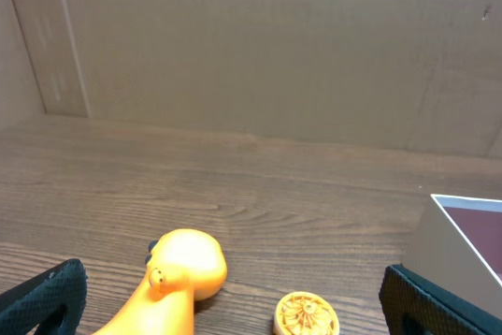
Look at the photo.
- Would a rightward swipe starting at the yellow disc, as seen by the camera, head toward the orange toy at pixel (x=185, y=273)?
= no
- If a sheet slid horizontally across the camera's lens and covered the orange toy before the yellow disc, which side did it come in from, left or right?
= left
